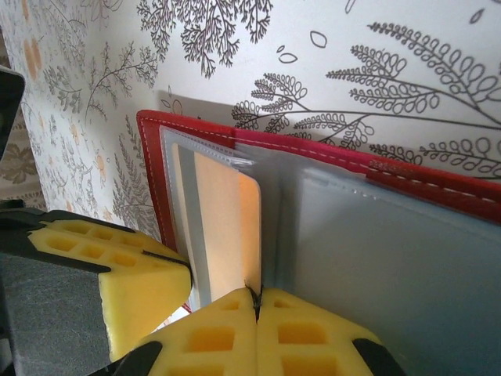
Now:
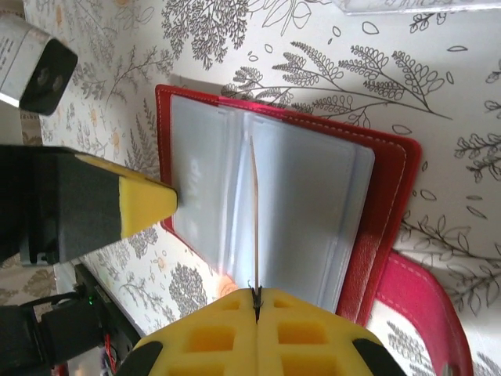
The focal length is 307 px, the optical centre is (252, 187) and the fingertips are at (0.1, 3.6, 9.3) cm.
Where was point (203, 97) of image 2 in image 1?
[209, 130]
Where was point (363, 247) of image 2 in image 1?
out of view
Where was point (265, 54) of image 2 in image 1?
[312, 50]
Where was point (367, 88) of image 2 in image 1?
out of view
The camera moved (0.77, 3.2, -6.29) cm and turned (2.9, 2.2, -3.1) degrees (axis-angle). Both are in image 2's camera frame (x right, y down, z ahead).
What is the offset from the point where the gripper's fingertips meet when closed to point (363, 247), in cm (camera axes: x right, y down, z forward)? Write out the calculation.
Same point in image 1: out of view, so can't triangulate
Depth ~ 11.6 cm
Right of the camera = (x - centre x) * depth / focal length = (363 - 252) * 11.6 / 307 = 4.2 cm
Down from the camera = (y - centre y) * depth / focal length = (247 - 187) * 11.6 / 307 = 2.3 cm
Offset = (right, down, depth) - fingertips = (4.2, 2.3, 11.6) - (0.1, 3.6, 9.3) = (4.1, -1.3, 2.3) cm
Would closing now pinch that exact spot? no
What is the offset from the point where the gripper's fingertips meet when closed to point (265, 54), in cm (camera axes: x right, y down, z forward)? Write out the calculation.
Same point in image 1: (312, 50)
Lens distortion: small
Corrected for the turn = (312, 50) rotated by (-2.9, -2.2, 3.1) degrees = (305, 72)
Shift in x = 305 - 265 = 40 px
Pixels from centre = 305 - 252 = 53 px
Depth = (focal length * move right - pixels from centre * move ahead) / shift = (307 * 0.77 - 53 * (-6.29)) / 40 = (236.39 - (-333.37)) / 40 = 569.76 / 40 = 14.2 cm
Right of the camera = (x - centre x) * depth / focal length = (265 - 252) * 14.2 / 307 = 0.6 cm
Down from the camera = (y - centre y) * depth / focal length = (54 - 187) * 14.2 / 307 = -6.2 cm
Offset = (right, down, depth) - fingertips = (0.6, -6.2, 14.2) - (0.1, 3.6, 9.3) = (0.5, -9.8, 4.9) cm
Would closing now pinch that exact spot? no
